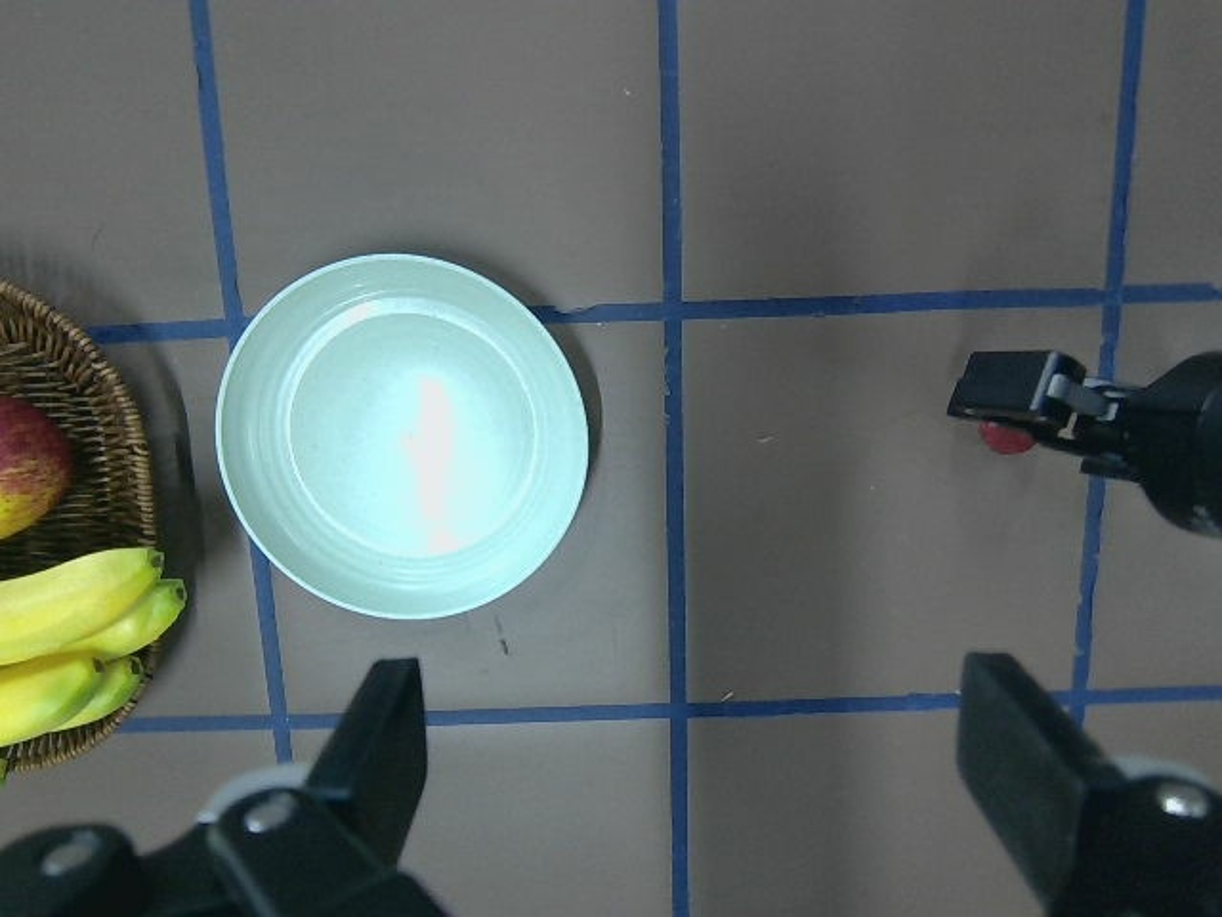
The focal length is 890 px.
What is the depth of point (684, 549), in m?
0.512
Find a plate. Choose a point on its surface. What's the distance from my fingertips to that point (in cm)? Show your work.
Where the fingertips would meet: at (690, 672), depth ≈ 15.9 cm
Plate: at (405, 438), depth ≈ 49.2 cm
Ahead = object depth − fingertip depth = 49.2 − 15.9 = 33.3 cm
Right of the fingertips ≈ -13.3 cm
Down from the fingertips ≈ -4.8 cm
Distance = √(ahead² + right² + down²) = √(33.3² + (-13.3)² + (-4.8)²) = 36.2 cm
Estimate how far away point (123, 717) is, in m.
0.490
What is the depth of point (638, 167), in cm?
46.9
